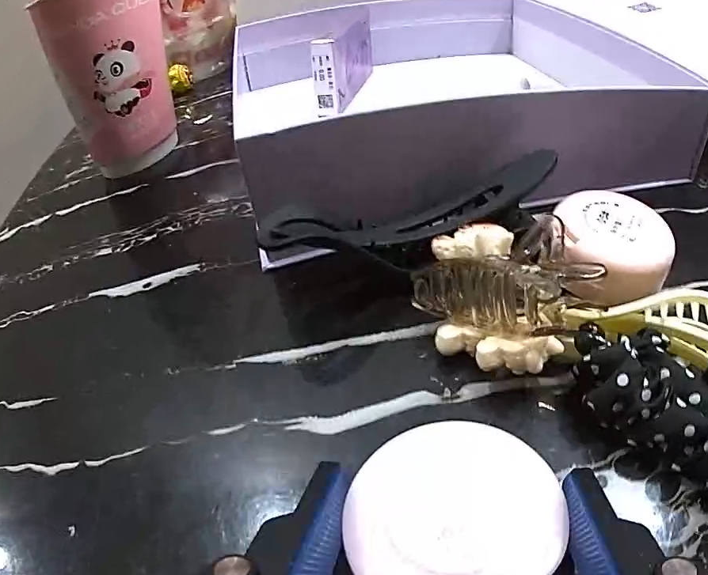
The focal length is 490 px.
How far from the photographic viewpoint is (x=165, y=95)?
27.5 cm

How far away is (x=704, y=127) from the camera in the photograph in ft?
0.621

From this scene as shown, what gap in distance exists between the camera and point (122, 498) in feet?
0.420

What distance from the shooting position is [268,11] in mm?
364

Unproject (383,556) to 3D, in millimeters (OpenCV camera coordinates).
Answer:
(5, 60, 98)

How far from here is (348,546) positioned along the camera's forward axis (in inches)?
4.05

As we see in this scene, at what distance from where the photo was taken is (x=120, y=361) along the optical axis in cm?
16.9

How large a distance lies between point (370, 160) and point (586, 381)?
0.345 ft

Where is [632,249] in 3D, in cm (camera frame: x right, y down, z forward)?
(9.3, -1.5, 14.5)

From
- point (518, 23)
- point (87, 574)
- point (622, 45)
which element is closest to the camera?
point (87, 574)

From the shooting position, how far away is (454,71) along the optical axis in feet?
1.088

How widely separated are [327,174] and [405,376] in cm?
7.7

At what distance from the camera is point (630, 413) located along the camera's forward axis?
10.8 centimetres

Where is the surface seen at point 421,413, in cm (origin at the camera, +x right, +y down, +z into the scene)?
(1.9, 3.6, 13.6)

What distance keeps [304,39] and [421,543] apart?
338 millimetres

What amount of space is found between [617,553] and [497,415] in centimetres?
6.4

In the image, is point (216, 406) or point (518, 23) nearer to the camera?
point (216, 406)

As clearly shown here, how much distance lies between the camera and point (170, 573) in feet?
0.359

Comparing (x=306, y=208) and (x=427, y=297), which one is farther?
(x=306, y=208)

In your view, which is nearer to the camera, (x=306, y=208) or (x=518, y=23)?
(x=306, y=208)

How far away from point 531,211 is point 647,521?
5.49 inches

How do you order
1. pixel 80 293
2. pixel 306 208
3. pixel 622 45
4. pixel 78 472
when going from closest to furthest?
pixel 78 472, pixel 306 208, pixel 80 293, pixel 622 45

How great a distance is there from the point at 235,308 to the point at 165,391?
4.1cm
